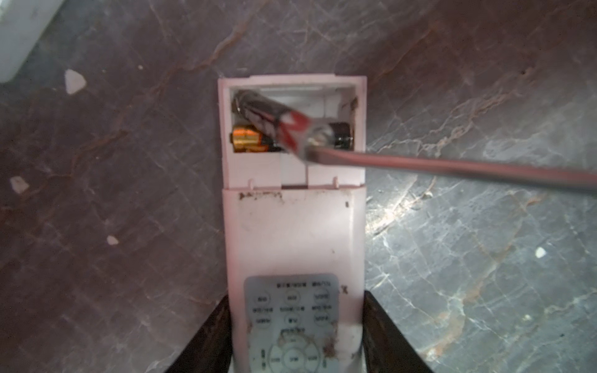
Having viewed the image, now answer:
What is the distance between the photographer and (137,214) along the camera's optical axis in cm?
9.2

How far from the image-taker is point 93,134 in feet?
0.289

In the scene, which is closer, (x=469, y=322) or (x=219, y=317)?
(x=219, y=317)

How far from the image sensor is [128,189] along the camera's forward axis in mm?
91

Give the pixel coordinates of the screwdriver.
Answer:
(452,168)

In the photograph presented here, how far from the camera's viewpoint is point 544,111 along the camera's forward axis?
0.090 meters

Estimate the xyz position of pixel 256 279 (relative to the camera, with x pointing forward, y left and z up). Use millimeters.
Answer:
(77, 14, -32)

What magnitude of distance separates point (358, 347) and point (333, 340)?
0.018 m

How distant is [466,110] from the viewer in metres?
0.090

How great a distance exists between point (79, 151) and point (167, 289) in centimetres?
6.7

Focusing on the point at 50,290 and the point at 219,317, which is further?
the point at 50,290

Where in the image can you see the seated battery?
[247,141]

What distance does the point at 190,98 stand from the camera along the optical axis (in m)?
0.087

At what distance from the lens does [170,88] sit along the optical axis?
86 millimetres

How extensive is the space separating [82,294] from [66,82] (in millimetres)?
87

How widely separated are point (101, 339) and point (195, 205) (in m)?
0.077

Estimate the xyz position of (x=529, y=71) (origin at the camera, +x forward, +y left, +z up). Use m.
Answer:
(0.088, -0.098, 0.045)

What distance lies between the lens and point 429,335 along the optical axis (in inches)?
4.02
